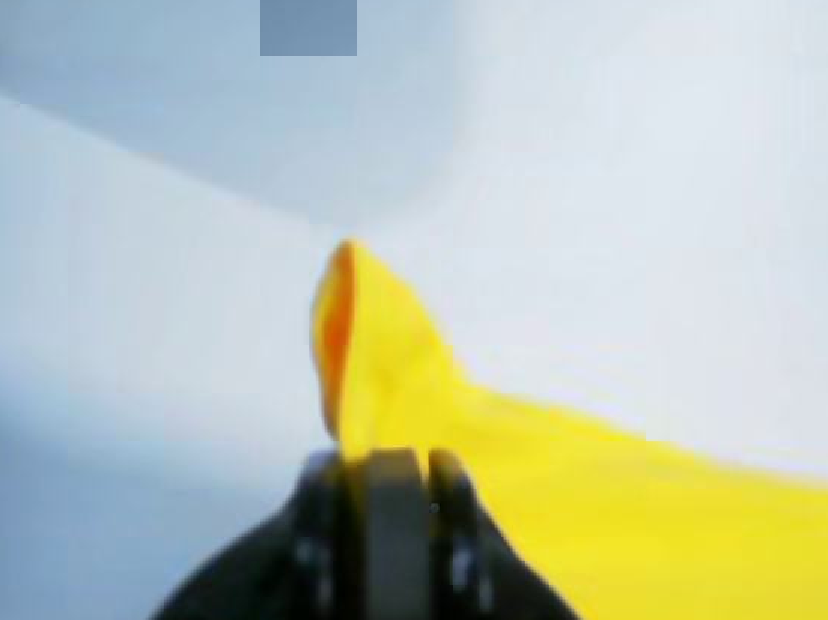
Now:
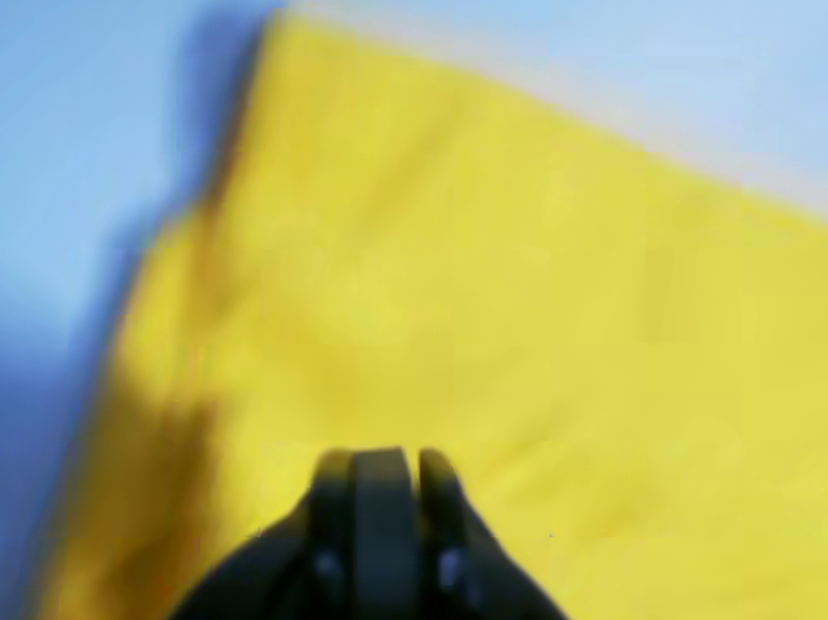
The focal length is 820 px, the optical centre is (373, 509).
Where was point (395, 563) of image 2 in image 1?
on the gripper
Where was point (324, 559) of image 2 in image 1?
on the gripper
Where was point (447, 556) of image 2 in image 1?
on the gripper
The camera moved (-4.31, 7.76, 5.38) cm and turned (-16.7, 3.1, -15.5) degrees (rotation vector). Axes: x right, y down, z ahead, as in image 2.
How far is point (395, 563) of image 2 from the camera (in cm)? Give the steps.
Match in image 1: it moves with the camera, so can't triangulate
Estimated depth ~ 9.2 cm
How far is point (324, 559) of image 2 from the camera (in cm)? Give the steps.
Match in image 1: it moves with the camera, so can't triangulate
Estimated depth ~ 9.4 cm
